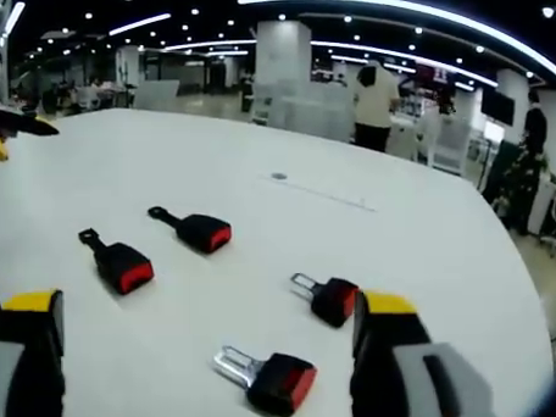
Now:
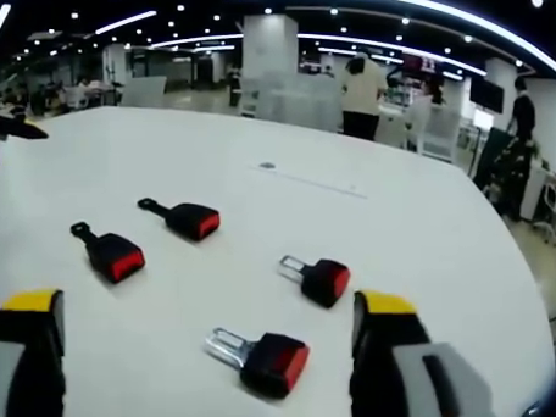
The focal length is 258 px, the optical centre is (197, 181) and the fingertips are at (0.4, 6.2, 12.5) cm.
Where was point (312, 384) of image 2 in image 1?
[318, 404]
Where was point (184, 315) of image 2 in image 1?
[193, 330]
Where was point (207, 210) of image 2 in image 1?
[219, 222]
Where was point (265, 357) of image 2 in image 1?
[272, 378]
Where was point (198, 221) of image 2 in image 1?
[209, 233]
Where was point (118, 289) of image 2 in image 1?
[126, 300]
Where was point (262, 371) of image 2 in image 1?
[269, 392]
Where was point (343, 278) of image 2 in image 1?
[353, 298]
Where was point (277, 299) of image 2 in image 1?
[286, 317]
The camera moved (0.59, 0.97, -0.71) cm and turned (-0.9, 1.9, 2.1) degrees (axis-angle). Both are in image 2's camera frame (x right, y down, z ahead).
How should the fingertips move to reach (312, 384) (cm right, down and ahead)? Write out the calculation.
Same point in image 1: (318, 404)
Lens distortion: too large to triangulate
Estimated depth ≈ 15.1 cm
Right of the camera ≈ 9.8 cm
Down from the camera ≈ 17.2 cm
From the fingertips = (right, down, depth) - fingertips = (9.8, 17.2, 15.1) - (0.4, 6.2, 12.5) = (9.4, 11.0, 2.6) cm
Would closing now pinch that exact spot? no
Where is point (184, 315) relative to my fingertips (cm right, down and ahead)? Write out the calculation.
Same point in image 1: (193, 330)
Lens distortion: too large to triangulate
Estimated depth ≈ 23.5 cm
Right of the camera ≈ -1.3 cm
Down from the camera ≈ 13.4 cm
From the fingertips = (right, down, depth) - fingertips = (-1.3, 13.4, 23.5) - (0.4, 6.2, 12.5) = (-1.7, 7.2, 11.0) cm
Would closing now pinch that exact spot? no
